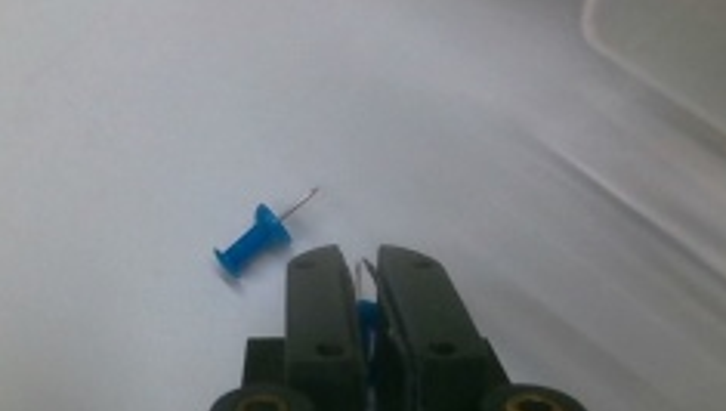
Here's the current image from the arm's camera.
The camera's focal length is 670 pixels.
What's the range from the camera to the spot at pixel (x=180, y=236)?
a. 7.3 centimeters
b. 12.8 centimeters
b. 12.8 centimeters

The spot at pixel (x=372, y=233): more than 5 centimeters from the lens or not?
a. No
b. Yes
b. Yes

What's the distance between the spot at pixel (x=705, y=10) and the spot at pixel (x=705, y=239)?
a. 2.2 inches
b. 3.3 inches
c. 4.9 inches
a. 2.2 inches

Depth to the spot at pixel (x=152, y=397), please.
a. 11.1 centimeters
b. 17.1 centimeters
a. 11.1 centimeters

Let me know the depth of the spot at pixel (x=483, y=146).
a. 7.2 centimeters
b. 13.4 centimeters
b. 13.4 centimeters

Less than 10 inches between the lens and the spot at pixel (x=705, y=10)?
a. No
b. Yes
b. Yes

